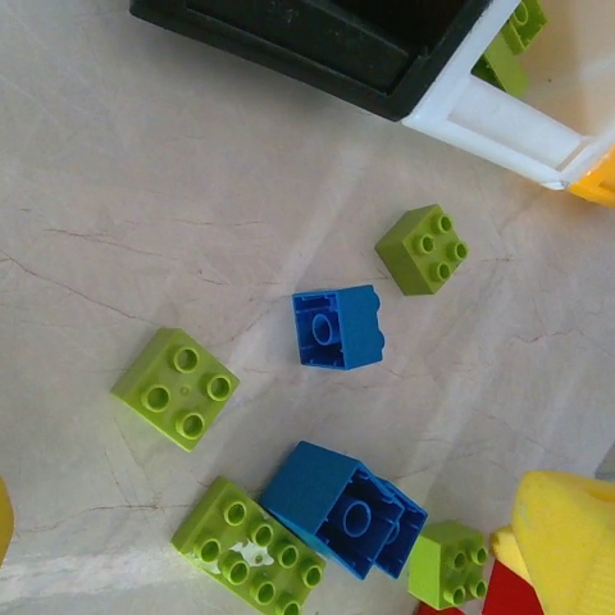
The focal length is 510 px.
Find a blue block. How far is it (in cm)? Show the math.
Pixel: (345, 511)
Opposite edges: (320, 551), (371, 473)
Size in the image = sqrt((371 - 320)^2 + (551 - 473)^2) = 93 px
Actual size ≈ 3.3 cm
Distance from the camera = focal length * actual size / size in the image = 510 * 3.3 / 93 = 18.1 cm
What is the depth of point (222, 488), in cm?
19.3
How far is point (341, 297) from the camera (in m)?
0.194
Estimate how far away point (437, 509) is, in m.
0.261
